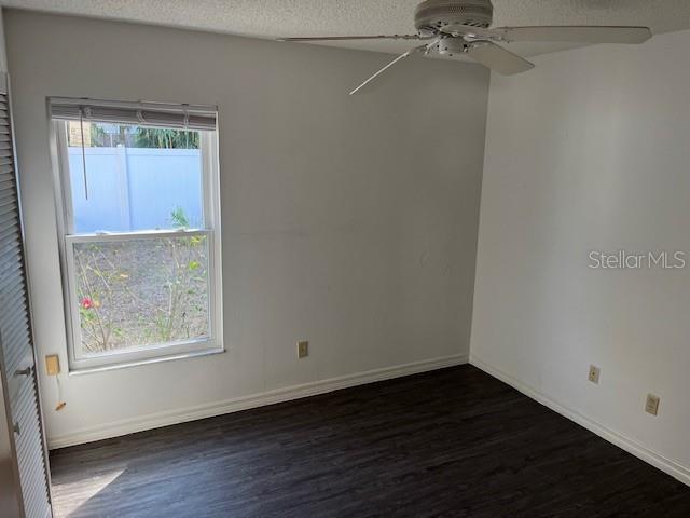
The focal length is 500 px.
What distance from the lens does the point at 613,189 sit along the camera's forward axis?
282 cm

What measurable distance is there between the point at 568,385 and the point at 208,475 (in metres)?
2.27

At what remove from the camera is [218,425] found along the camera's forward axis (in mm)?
3043

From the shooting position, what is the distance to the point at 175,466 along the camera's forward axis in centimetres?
264

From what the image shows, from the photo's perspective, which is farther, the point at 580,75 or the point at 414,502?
the point at 580,75

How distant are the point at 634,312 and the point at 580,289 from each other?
0.36m

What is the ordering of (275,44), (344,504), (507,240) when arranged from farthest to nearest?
(507,240), (275,44), (344,504)

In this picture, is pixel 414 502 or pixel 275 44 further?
pixel 275 44

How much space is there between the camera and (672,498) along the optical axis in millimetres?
2477

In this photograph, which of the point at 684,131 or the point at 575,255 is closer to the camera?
the point at 684,131

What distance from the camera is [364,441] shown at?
9.53ft

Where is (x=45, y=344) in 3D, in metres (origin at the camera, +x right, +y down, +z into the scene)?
(-1.59, 0.45, 2.63)

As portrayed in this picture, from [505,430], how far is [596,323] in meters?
0.86

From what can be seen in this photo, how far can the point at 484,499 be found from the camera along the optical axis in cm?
245

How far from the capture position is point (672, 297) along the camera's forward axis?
2.60m

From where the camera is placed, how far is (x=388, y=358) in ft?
12.1

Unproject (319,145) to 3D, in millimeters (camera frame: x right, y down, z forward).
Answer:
(-160, -719, 3133)

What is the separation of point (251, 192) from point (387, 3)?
136 cm

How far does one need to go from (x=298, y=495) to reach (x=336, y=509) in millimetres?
214

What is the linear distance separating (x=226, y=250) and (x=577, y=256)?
7.08ft

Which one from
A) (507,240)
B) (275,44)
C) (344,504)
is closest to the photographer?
(344,504)

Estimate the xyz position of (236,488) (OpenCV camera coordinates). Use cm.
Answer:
(-54, 115, 248)

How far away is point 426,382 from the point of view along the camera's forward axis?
3.68 meters
